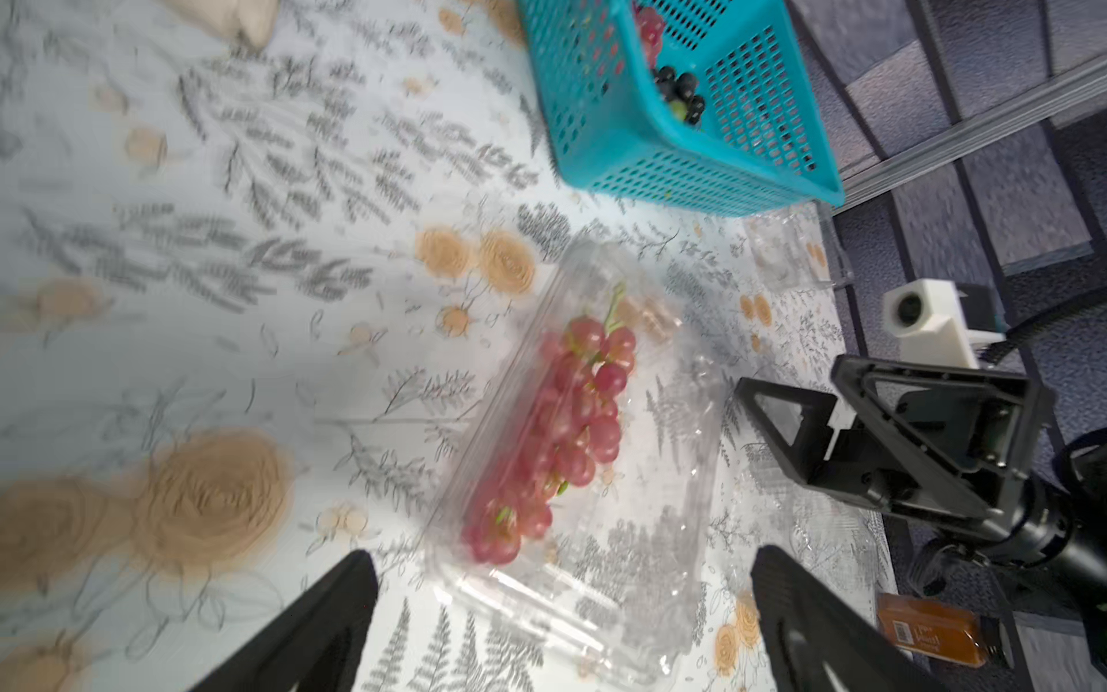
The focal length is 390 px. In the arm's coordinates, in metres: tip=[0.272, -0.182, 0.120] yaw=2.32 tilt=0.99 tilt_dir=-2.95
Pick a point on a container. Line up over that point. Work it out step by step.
Container: at (597, 589)
Where the gripper would land: (405, 526)
Offset right in the picture ≈ 0.119 m
Offset up in the picture ≈ -0.040 m
Picture right, in the arm's axes = (cos(yaw), sin(yaw)) = (cos(2.32), sin(2.32)) = (-0.681, 0.732)
Picture up, in the arm's axes = (-sin(yaw), cos(yaw)) = (-0.732, -0.681)
Move = offset right * picture right + offset up * picture up = 0.119 * (-0.681, 0.732) + (-0.040) * (-0.732, -0.681) = (-0.052, 0.114) m
New position = tip + move = (0.272, -0.182) + (-0.052, 0.114) = (0.220, -0.068) m
Distance to move = sqrt((-0.052)^2 + 0.114^2) = 0.125 m
Already lined up (within 0.02 m)? 0.125 >= 0.02, so no
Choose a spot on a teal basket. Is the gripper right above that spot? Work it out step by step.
Teal basket: at (617, 104)
Where the gripper would land: (405, 526)
Offset right in the picture ≈ 0.067 m
Offset up in the picture ≈ 0.208 m
Picture right, in the arm's axes = (cos(yaw), sin(yaw)) = (cos(2.32), sin(2.32)) = (-0.681, 0.732)
Picture up, in the arm's axes = (-sin(yaw), cos(yaw)) = (-0.732, -0.681)
Move = offset right * picture right + offset up * picture up = 0.067 * (-0.681, 0.732) + 0.208 * (-0.732, -0.681) = (-0.198, -0.093) m
New position = tip + move = (0.272, -0.182) + (-0.198, -0.093) = (0.074, -0.275) m
Distance to move = sqrt((-0.198)^2 + (-0.093)^2) = 0.219 m
Lined up (within 0.02 m)? 0.219 >= 0.02, so no
